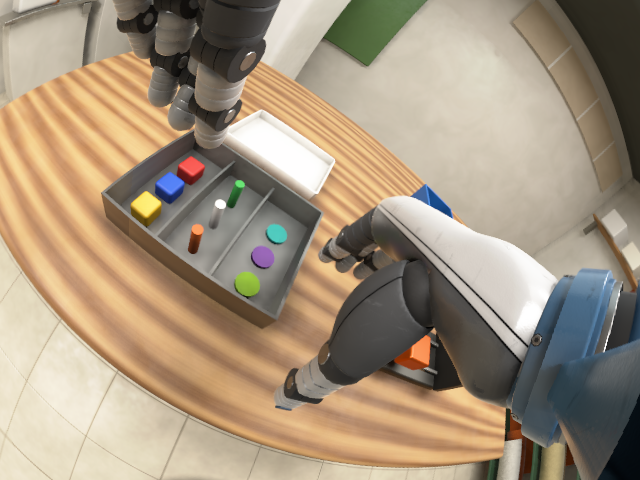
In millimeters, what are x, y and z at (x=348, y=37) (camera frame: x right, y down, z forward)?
(255, -1812, 1642)

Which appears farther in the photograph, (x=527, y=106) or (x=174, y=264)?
(x=527, y=106)

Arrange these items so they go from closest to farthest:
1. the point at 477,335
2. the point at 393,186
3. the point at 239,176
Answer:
the point at 477,335, the point at 239,176, the point at 393,186

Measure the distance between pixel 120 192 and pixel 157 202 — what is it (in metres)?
0.057

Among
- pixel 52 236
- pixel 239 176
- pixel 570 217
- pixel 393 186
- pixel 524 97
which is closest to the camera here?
pixel 52 236

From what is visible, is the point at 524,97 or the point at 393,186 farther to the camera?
the point at 524,97

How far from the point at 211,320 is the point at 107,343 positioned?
13.2 cm

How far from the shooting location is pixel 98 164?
0.827 ft

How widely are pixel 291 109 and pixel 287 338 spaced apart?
2.048ft

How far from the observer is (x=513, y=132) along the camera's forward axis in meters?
1.743

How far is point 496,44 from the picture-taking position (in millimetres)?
1256

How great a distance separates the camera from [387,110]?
6.829 feet

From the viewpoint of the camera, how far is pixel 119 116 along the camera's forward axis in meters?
0.308

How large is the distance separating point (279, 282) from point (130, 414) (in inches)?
37.21

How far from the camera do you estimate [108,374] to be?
0.595m

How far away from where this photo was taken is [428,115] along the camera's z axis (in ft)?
6.508

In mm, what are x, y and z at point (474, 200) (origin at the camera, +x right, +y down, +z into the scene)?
(1791, -458, 2407)

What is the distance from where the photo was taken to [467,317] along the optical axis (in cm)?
6.8

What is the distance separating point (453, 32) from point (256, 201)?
7.786 feet

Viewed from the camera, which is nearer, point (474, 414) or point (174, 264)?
point (174, 264)

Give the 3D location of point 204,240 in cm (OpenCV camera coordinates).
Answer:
(-15.6, 0.1, 30.4)

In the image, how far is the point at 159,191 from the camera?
280mm

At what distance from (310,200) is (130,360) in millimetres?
394
